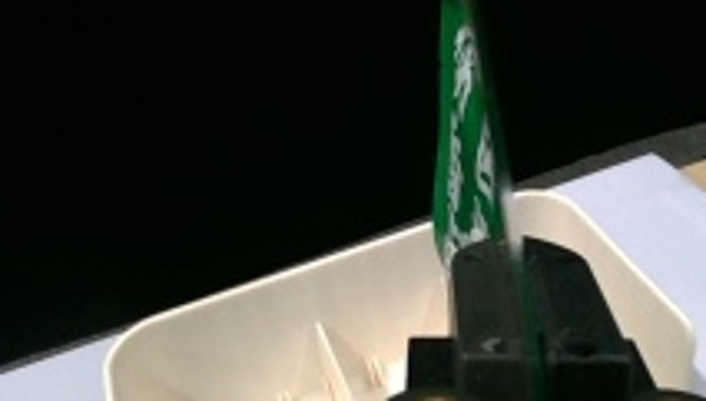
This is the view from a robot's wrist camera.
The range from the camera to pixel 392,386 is 397 millimetres.
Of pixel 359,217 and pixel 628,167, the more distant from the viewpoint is pixel 359,217.
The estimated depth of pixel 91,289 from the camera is 1231 millimetres.
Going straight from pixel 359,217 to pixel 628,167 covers 783 millimetres.
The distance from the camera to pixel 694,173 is 566 millimetres.
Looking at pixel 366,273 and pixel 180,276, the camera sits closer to pixel 366,273.
